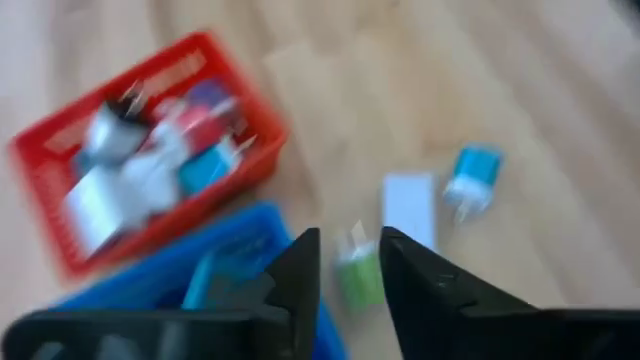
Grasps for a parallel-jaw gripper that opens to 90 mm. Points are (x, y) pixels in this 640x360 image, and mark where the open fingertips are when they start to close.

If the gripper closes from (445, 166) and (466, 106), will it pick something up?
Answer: No

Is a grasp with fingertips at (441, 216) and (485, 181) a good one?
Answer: No

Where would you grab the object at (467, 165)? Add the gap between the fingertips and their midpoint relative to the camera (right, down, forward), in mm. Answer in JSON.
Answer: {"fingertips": [[433, 163], [502, 209]], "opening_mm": 58, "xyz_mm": [105, 2, 235]}

